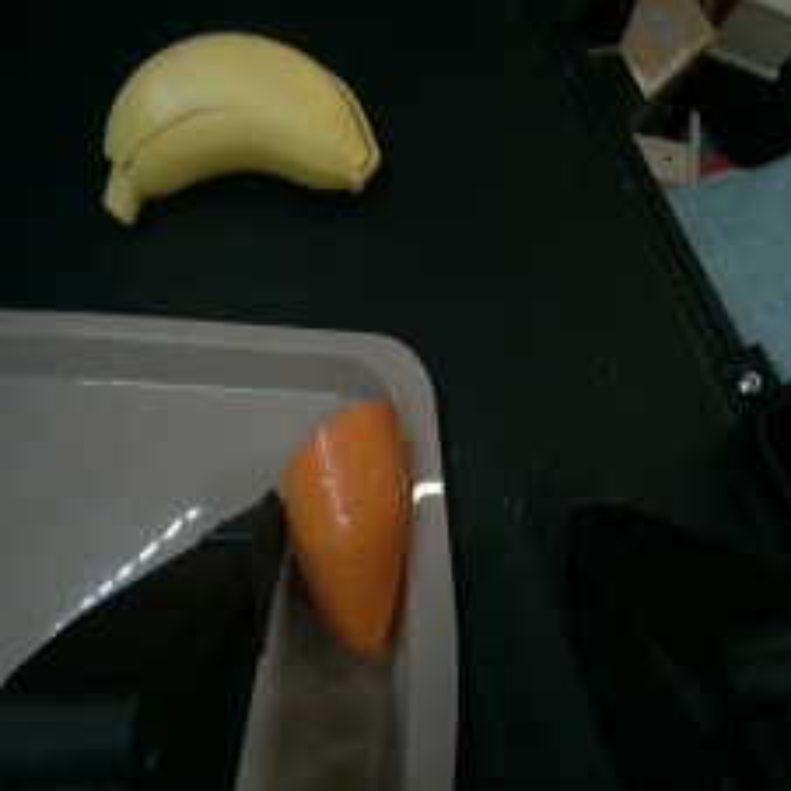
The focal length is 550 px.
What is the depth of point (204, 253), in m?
0.203
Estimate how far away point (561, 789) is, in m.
0.159
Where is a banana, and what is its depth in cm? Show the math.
Location: (239, 127)
Endpoints: (107, 139), (356, 101)
Size in pixels = sqrt((356 - 107)^2 + (139 - 101)^2) = 252 px
True size ≈ 8.8 cm
Depth = focal length * true size / size in pixels = 550 * 8.8 / 252 = 19.2 cm
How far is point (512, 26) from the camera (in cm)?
24.3
